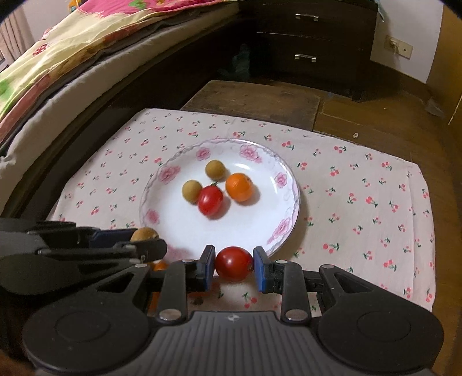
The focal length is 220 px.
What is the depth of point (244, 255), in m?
0.137
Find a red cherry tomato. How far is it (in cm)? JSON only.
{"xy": [234, 263], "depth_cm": 13.2}
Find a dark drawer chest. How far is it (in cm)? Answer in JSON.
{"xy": [315, 38], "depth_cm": 66.3}
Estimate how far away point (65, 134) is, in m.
0.311
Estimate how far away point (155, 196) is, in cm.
26.8
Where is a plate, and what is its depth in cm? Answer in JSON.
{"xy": [162, 226], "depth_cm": 25.1}
